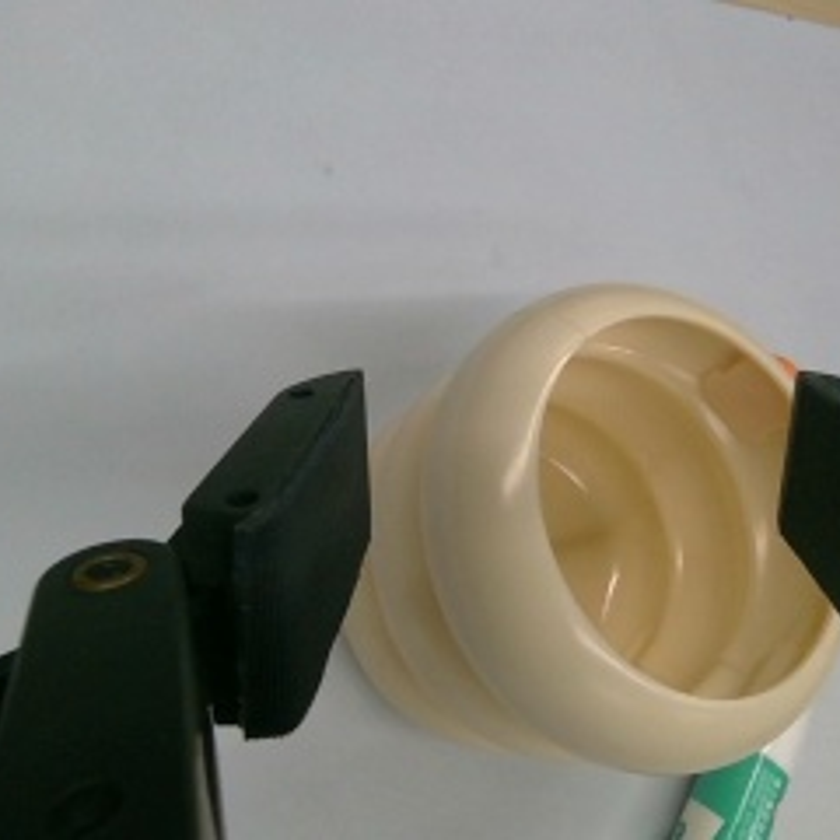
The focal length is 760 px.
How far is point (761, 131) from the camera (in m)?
0.35
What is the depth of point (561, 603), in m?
0.12
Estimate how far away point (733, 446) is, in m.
0.19
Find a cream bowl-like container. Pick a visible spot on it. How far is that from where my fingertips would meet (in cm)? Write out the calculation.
Where the fingertips would meet: at (597, 463), depth ≈ 11.2 cm
Cream bowl-like container: at (582, 554), depth ≈ 22.8 cm
Ahead = object depth - fingertip depth = 22.8 - 11.2 = 11.6 cm
Right of the fingertips ≈ 0.7 cm
Down from the fingertips ≈ 3.4 cm
Straight-line distance = √(ahead² + right² + down²) = √(11.6² + 0.7² + 3.4²) = 12.1 cm
